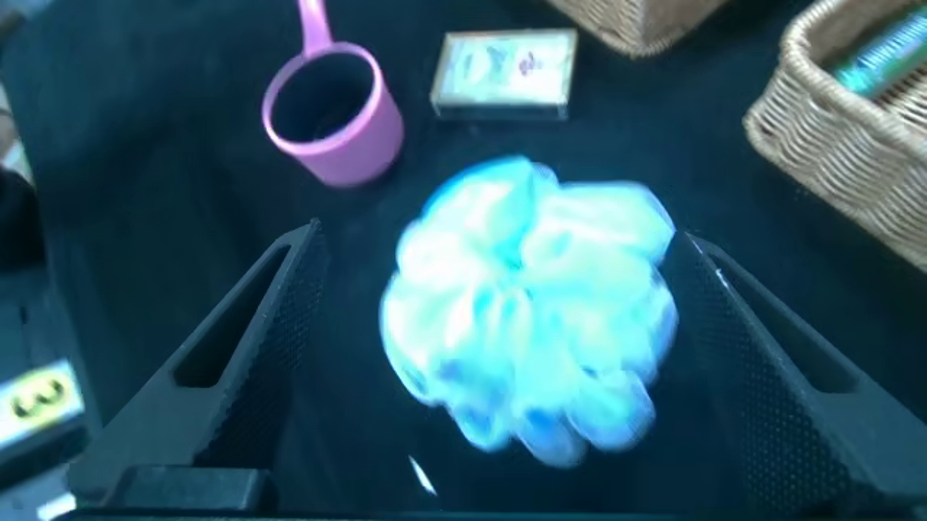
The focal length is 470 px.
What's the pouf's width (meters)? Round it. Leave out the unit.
0.13
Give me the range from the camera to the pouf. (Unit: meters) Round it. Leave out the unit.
0.18
